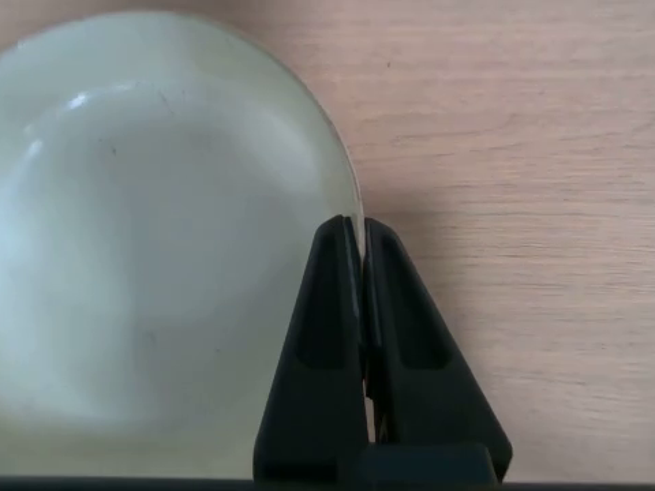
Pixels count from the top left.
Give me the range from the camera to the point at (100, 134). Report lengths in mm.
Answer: 158 mm
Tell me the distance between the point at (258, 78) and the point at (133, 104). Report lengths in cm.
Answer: 4.7 cm
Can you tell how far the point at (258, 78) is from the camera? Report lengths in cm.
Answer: 14.4 cm
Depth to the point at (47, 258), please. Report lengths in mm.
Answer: 163 mm
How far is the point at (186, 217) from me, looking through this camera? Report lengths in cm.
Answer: 15.8 cm
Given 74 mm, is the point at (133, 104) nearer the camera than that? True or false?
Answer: false
